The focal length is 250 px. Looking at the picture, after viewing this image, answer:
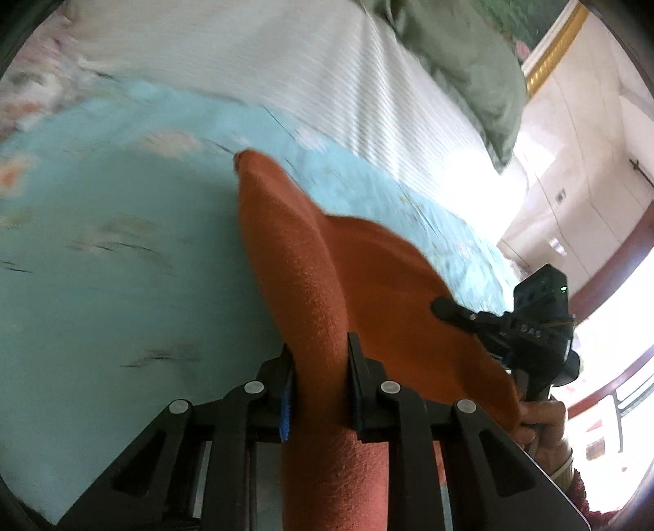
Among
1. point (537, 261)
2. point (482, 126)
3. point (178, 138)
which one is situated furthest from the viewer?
point (537, 261)

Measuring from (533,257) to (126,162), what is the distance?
2061 millimetres

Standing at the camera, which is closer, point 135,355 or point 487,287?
point 135,355

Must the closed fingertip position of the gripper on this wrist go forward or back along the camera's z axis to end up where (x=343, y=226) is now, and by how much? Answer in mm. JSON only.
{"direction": "forward", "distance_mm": 110}

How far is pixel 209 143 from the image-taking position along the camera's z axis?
272 mm

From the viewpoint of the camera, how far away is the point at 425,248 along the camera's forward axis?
0.410m

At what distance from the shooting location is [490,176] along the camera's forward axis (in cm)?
58.2

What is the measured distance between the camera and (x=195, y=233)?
0.203 metres

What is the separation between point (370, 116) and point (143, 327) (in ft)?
1.567

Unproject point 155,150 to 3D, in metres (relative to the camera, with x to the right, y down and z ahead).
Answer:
(-0.196, -0.145, 0.221)

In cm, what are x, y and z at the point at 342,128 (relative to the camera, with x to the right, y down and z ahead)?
(3.7, -27.2, 41.6)

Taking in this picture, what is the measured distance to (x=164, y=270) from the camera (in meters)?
0.170

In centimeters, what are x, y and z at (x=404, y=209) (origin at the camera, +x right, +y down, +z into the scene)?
(15.4, -12.0, 44.8)

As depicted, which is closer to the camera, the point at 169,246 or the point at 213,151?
the point at 169,246

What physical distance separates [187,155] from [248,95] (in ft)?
0.613

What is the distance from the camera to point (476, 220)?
0.688m

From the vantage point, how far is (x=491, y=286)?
0.493m

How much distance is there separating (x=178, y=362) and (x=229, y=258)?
0.329 feet

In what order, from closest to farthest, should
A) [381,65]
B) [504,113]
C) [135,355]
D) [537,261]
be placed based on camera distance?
[135,355] < [381,65] < [504,113] < [537,261]

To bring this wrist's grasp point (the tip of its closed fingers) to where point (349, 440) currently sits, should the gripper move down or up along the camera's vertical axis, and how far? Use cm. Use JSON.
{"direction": "down", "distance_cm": 3.0}

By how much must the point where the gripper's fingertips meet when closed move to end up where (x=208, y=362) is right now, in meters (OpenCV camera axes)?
(-0.079, 0.027, 0.023)

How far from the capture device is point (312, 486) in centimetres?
7.2

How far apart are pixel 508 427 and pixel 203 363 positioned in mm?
236

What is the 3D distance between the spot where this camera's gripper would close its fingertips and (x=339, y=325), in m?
0.027

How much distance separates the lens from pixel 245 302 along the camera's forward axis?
19.6 cm

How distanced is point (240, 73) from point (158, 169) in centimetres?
23.5
